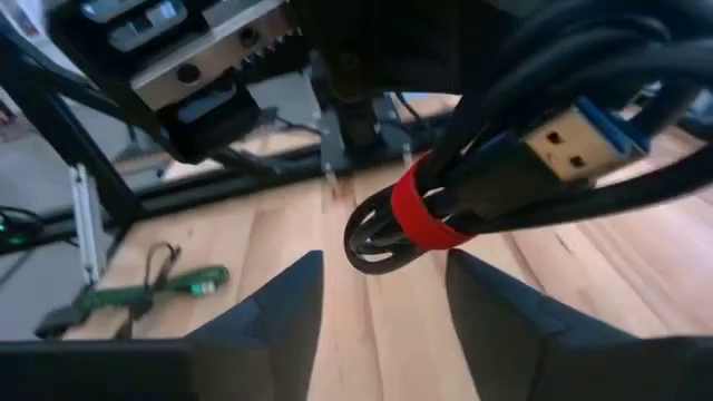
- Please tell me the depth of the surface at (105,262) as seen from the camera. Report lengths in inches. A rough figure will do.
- approximately 18 inches
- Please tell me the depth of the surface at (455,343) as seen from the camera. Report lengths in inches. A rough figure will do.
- approximately 11 inches
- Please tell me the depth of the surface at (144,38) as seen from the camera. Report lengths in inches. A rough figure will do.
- approximately 4 inches
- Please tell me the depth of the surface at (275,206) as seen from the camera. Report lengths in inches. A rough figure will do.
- approximately 19 inches
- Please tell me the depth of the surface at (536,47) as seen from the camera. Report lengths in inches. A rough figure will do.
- approximately 3 inches
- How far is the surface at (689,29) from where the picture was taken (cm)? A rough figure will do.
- approximately 6 centimetres
